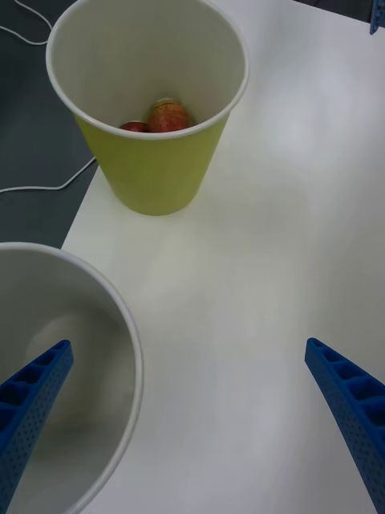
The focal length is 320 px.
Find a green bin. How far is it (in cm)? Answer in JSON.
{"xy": [152, 172], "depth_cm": 36.4}
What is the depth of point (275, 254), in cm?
52.3
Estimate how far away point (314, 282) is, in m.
0.514
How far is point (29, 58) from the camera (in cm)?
157.2
